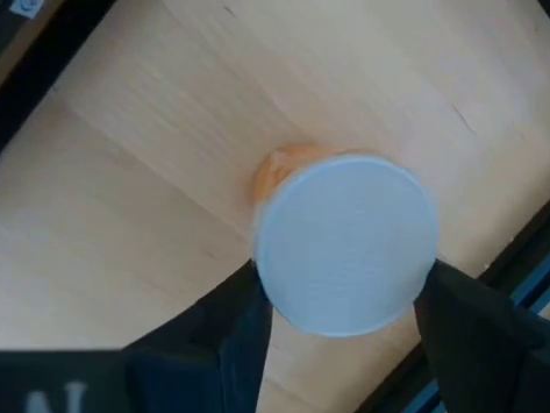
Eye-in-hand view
the white cap at (347, 233) camera depth - 0.084 meters.
width across the white cap at (347, 233) - 0.042 meters.
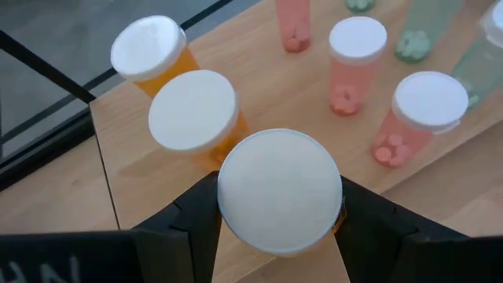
the smooth white cap at (194, 108) camera depth - 0.119 meters.
width across the small medicine bottle at (358, 34) - 0.023 meters.
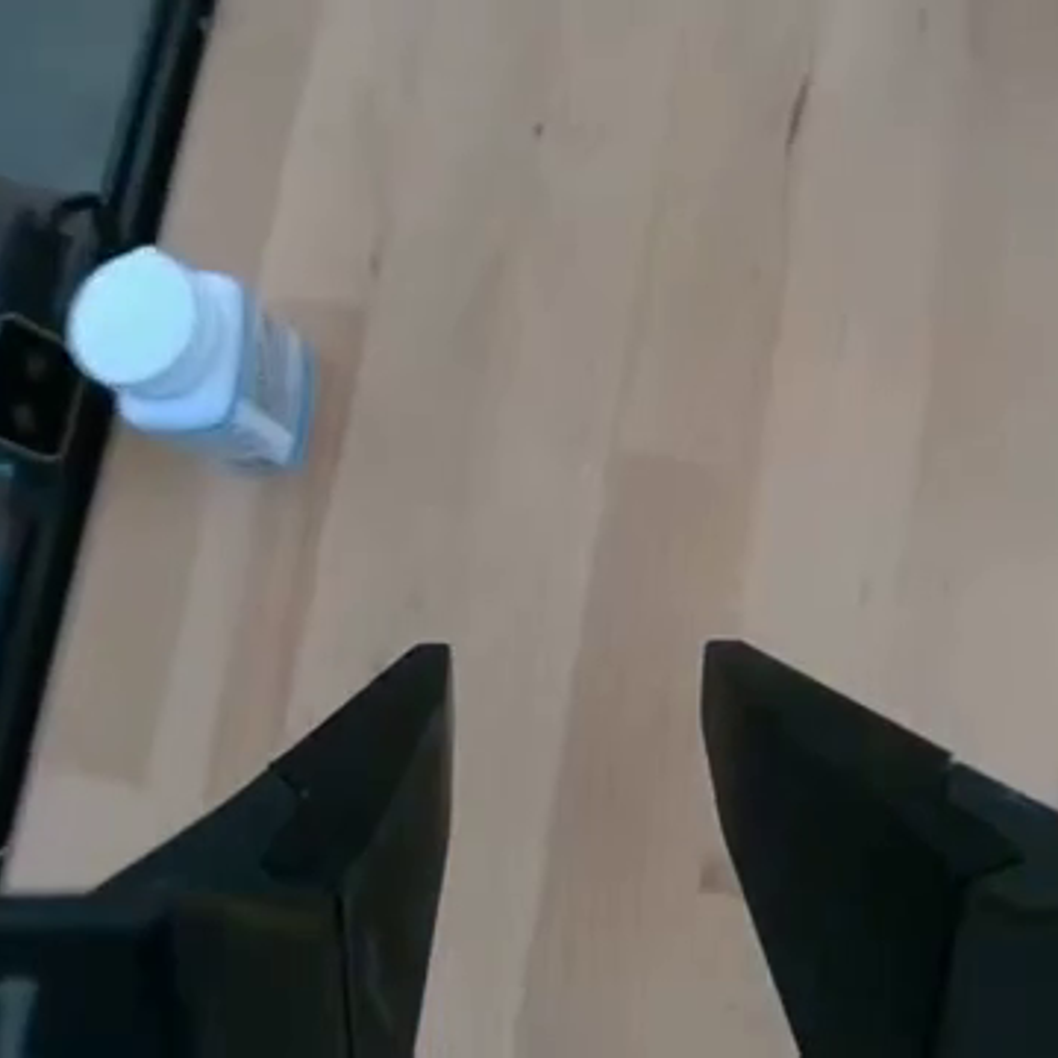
the white bottle camera depth - 0.264 meters.
width across the white bottle - 0.051 meters.
